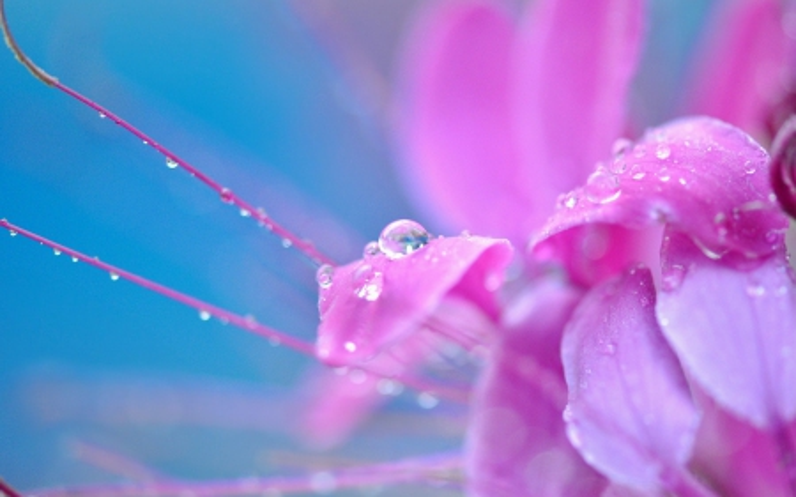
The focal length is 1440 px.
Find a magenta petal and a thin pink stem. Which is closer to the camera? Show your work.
Magenta petal: at (681, 190), depth ≈ 9.0 cm
Thin pink stem: at (276, 485), depth ≈ 11.3 cm
Depths: 9.0 < 11.3
Answer: magenta petal
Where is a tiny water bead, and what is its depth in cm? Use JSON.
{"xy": [402, 237], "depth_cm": 9.3}
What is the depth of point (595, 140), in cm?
12.0
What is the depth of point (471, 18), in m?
0.140
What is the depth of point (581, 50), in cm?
12.0
